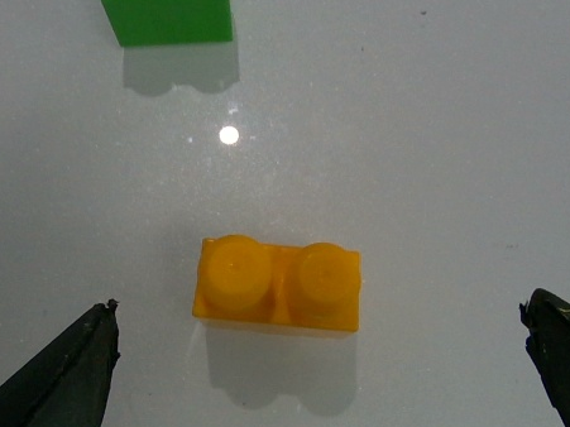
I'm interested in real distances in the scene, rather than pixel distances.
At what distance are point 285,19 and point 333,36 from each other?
1.18 inches

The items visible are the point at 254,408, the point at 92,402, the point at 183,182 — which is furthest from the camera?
the point at 183,182

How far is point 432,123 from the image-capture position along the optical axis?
0.272 metres

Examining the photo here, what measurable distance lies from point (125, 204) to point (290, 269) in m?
0.106

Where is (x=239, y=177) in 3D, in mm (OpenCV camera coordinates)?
(-23, -18, 256)

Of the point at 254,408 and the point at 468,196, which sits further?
the point at 468,196

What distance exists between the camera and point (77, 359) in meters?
0.082

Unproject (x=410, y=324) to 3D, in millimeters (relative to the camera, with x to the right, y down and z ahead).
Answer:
(57, 50, 236)

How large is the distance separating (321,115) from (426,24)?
0.297 ft

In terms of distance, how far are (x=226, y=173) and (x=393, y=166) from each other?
0.086 metres

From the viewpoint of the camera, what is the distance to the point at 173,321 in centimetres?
23.3

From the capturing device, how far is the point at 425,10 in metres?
0.299

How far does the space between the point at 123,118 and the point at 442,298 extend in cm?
18.6

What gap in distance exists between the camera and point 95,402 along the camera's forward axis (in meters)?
0.089

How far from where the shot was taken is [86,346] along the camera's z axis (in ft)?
0.277

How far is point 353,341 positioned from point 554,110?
17.0 centimetres

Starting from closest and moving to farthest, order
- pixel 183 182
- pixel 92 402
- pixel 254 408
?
pixel 92 402
pixel 254 408
pixel 183 182

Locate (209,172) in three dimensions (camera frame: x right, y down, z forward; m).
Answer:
(-0.039, -0.021, 0.257)

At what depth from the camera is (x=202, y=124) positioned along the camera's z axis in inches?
10.48

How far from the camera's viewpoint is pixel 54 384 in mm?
76

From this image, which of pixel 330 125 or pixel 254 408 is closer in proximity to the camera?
pixel 254 408

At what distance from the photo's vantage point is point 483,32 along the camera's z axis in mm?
296

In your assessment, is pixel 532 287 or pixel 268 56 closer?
pixel 532 287
